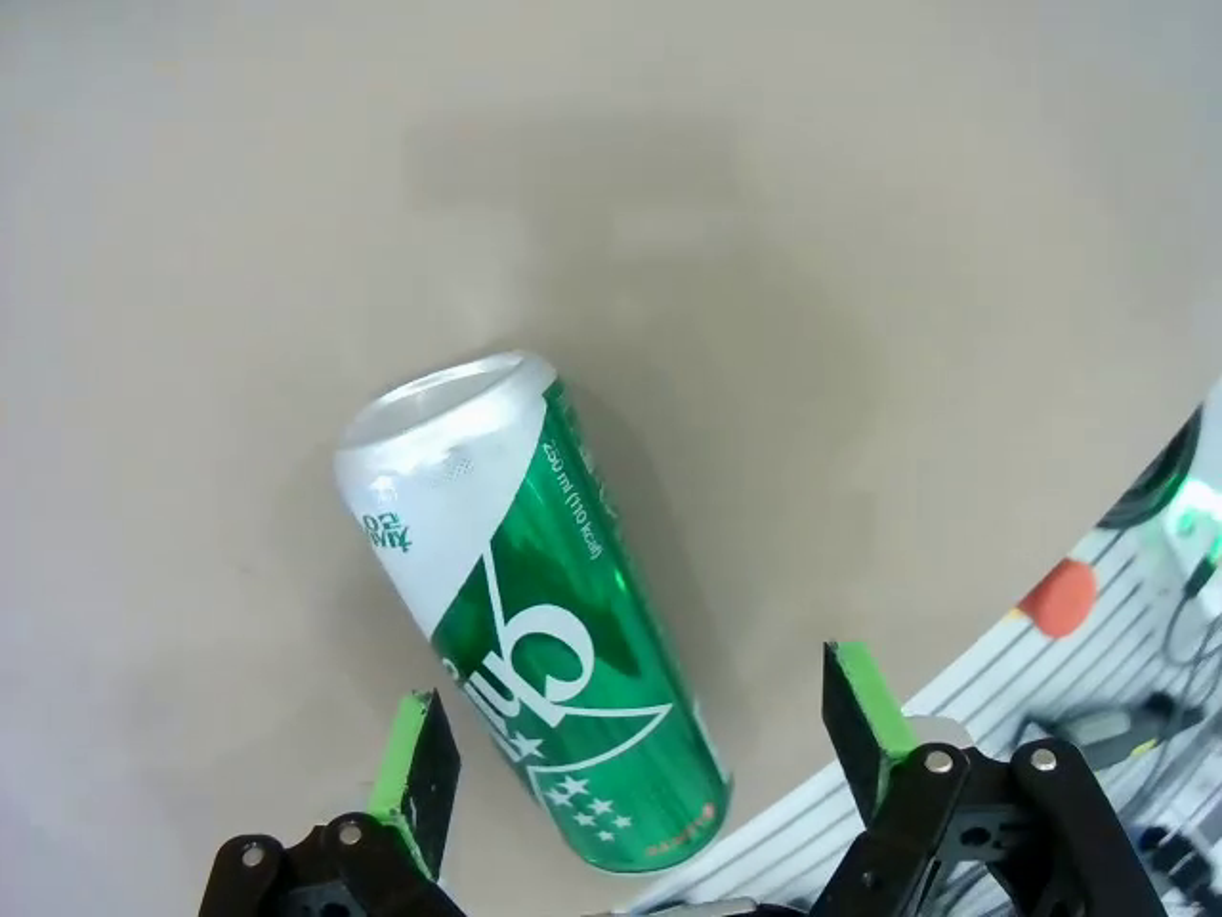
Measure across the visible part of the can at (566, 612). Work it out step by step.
True size ~ 4.5 cm
Opposite edges: (445, 664), (638, 583)
Size in the image = sqrt((638 - 445)**2 + (664 - 583)**2) = 209 px
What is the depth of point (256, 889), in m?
0.08
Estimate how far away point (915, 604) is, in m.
0.21
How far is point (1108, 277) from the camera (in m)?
0.19
